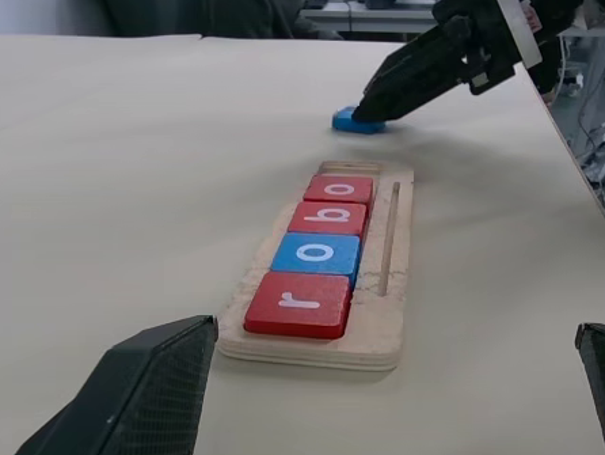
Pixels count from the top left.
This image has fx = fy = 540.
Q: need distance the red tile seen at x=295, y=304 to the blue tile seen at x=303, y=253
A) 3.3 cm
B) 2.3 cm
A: A
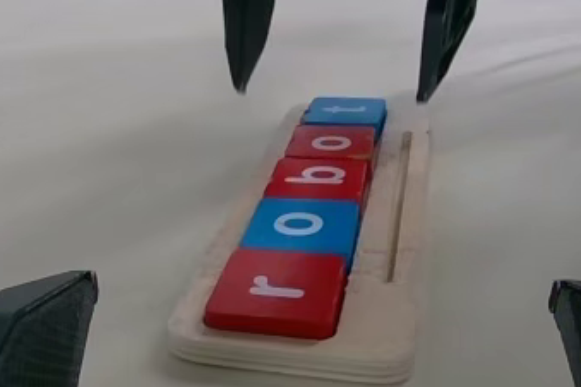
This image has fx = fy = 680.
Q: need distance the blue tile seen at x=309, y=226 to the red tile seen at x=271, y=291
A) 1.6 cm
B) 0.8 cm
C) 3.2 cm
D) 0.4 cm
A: C
